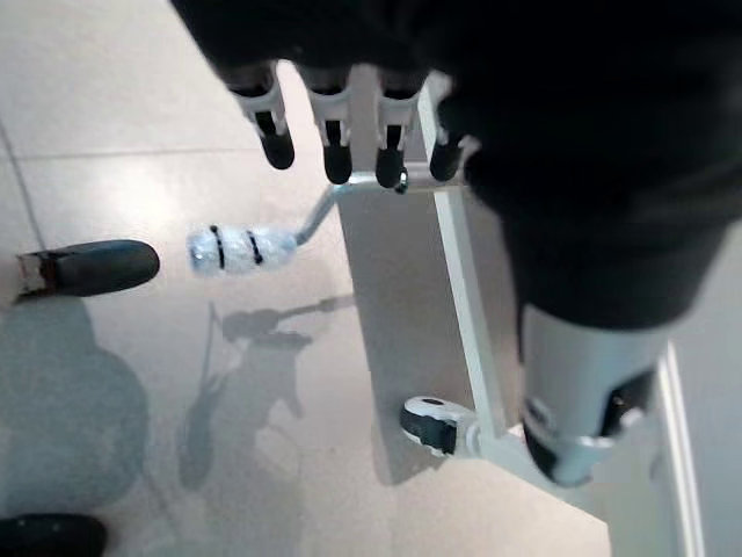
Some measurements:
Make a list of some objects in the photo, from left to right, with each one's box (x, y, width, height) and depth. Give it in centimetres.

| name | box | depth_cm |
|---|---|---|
| black shoe | [19, 240, 141, 56] | 46.4 |
| white caster wheel | [400, 396, 79, 61] | 56.5 |

